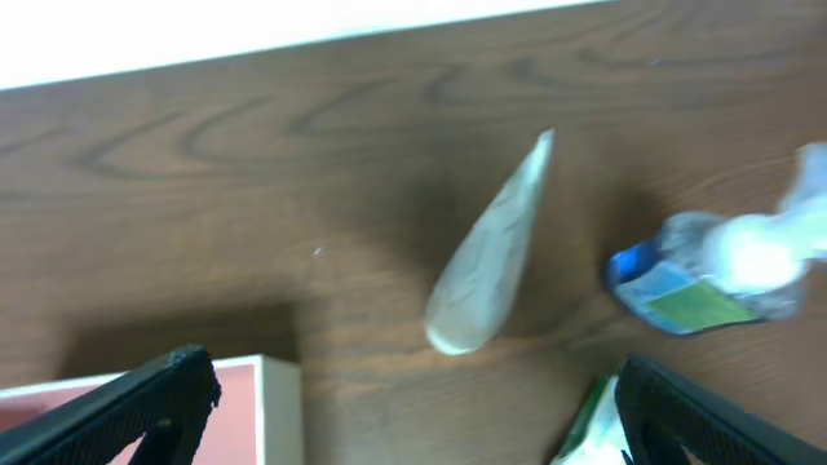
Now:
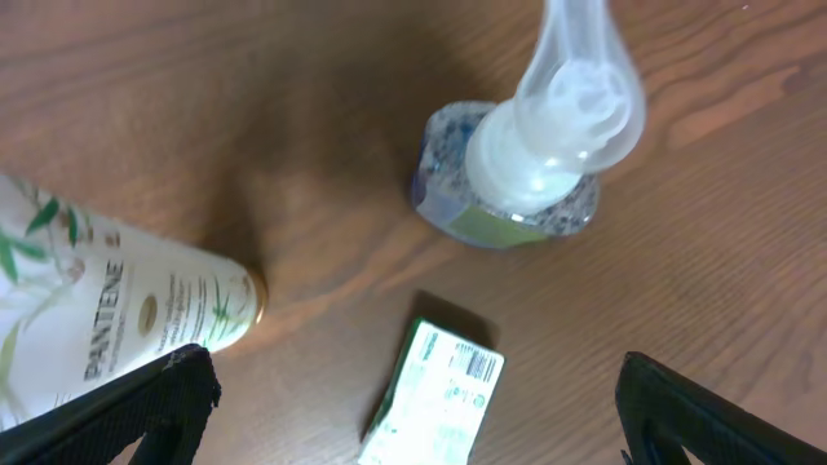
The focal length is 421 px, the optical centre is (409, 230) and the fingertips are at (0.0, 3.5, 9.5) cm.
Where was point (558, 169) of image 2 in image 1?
[797, 259]
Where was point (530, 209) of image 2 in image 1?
[756, 289]
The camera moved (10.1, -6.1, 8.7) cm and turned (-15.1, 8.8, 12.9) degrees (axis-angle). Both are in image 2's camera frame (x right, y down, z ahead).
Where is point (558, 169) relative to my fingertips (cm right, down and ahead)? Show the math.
In image 1: (797, 259)
Lens distortion: small
Corrected for the turn = (797, 259) rotated by (15.1, -8.8, -12.9) degrees = (690, 76)
Disparity in x = 690 - 558 = 132 px
Pixels from centre = 690 - 409 = 281 px
Depth = (focal length × move right - pixels from centre × move ahead) / disparity = (421 × 10.1 - 281 × 8.7) / 132 = (4252.1 - 2444.7) / 132 = 1807.4 / 132 = 13.7 cm
Right of the camera = (x - centre x) × depth / focal length = (558 - 409) × 13.7 / 421 = 4.8 cm
Down from the camera = (y - centre y) × depth / focal length = (169 - 230) × 13.7 / 421 = -2.0 cm
From the fingertips = (right, down, depth) - fingertips = (4.8, -2.0, 13.7) - (0.0, 3.5, 9.5) = (4.8, -5.5, 4.2) cm
Is that point where the fingertips would close? no
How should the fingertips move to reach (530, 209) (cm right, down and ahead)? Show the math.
In image 1: (756, 289)
Lens distortion: small
Corrected for the turn = (756, 289) rotated by (15.1, -8.8, -12.9) degrees = (657, 112)
Disparity in x = 657 - 530 = 127 px
Pixels from centre = 657 - 409 = 248 px
Depth = (focal length × move right - pixels from centre × move ahead) / disparity = (421 × 10.1 - 248 × 8.7) / 127 = (4252.1 - 2157.6) / 127 = 2094.5 / 127 = 16.5 cm
Right of the camera = (x - centre x) × depth / focal length = (530 - 409) × 16.5 / 421 = 4.7 cm
Down from the camera = (y - centre y) × depth / focal length = (209 - 230) × 16.5 / 421 = -0.8 cm
From the fingertips = (right, down, depth) - fingertips = (4.7, -0.8, 16.5) - (0.0, 3.5, 9.5) = (4.7, -4.3, 7.0) cm
Is that point where the fingertips would close? no
